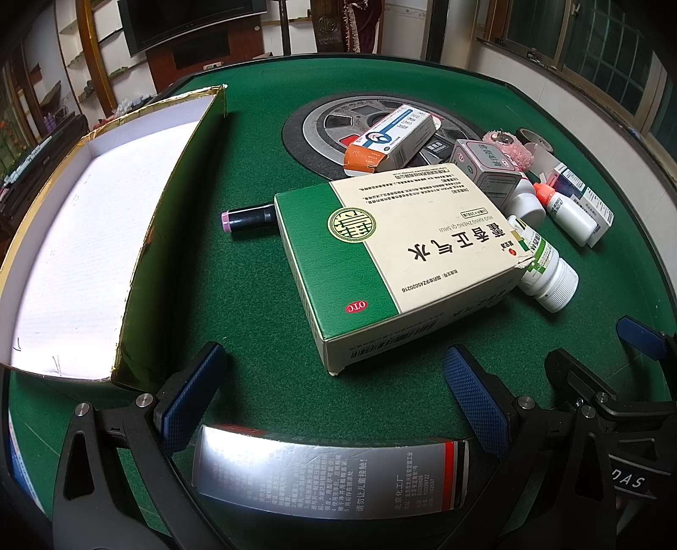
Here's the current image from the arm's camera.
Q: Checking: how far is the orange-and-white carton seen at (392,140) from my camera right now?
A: 6.9in
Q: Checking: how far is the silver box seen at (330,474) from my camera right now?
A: 2.5in
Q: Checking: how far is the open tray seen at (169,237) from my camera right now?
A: 5.1in
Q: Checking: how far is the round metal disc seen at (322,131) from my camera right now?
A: 8.6in
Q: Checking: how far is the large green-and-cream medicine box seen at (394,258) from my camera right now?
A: 3.6in
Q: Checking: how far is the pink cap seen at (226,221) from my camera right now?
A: 5.6in
